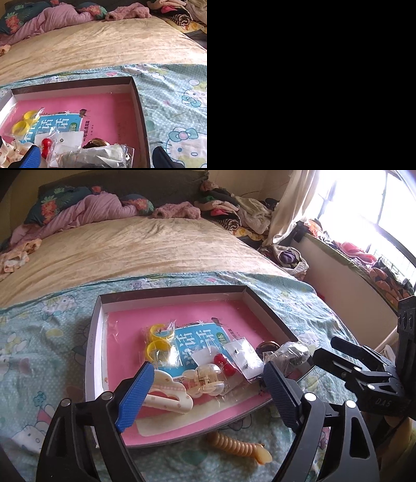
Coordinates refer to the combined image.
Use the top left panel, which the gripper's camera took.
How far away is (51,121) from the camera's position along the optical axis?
0.255 metres

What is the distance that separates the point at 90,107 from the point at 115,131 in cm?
7.9

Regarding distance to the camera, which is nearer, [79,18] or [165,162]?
[165,162]

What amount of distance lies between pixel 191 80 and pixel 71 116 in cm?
30.1

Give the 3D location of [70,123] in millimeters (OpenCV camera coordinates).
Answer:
(-57, 68, 246)

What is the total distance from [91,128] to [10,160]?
0.143 m

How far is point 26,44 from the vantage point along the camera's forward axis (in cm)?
100.0

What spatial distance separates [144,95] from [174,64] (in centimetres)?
16.4

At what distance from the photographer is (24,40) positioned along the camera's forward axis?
122.0 cm

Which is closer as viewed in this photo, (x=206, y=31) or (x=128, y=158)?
(x=128, y=158)

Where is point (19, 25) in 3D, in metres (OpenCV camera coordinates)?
(-0.804, -0.608, 1.195)

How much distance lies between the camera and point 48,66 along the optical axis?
0.515 m

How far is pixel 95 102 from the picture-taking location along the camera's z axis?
0.295m

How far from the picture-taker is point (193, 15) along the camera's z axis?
3.991ft

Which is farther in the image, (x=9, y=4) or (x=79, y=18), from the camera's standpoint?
(x=9, y=4)

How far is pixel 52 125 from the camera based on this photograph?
9.60 inches

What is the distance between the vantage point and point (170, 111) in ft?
0.799

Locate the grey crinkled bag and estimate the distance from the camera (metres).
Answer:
[95, 164], 0.126 metres
